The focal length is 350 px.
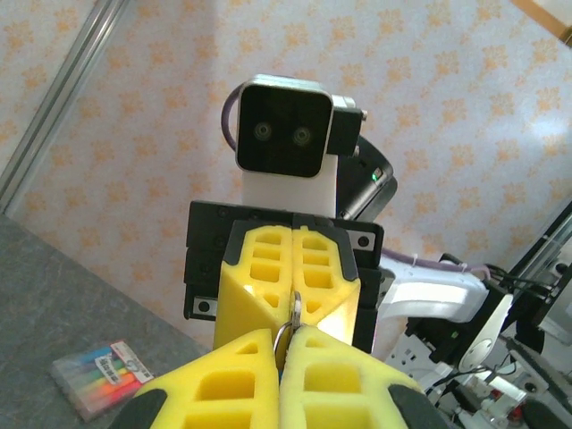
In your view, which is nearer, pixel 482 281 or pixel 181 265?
pixel 482 281

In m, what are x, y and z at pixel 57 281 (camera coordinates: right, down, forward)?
(-0.421, 0.125, 0.654)

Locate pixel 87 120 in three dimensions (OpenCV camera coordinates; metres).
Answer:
(-0.421, -0.206, 0.755)

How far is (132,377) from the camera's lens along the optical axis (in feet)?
1.80

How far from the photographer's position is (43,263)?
674 millimetres

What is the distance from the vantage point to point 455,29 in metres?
0.69

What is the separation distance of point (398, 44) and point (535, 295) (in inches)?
21.30

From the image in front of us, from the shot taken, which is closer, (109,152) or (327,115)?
(327,115)

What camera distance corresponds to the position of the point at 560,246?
2.382ft

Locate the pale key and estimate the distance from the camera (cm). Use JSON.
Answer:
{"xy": [294, 308], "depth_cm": 10.1}

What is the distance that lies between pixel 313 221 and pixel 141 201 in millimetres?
698

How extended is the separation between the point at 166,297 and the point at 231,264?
74.9cm

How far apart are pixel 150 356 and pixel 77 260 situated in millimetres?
325

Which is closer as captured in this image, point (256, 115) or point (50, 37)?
point (256, 115)

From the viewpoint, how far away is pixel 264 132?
6.30 inches

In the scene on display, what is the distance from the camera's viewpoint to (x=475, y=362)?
1.432 feet

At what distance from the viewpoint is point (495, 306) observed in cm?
40.7

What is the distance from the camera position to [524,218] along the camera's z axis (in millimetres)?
752
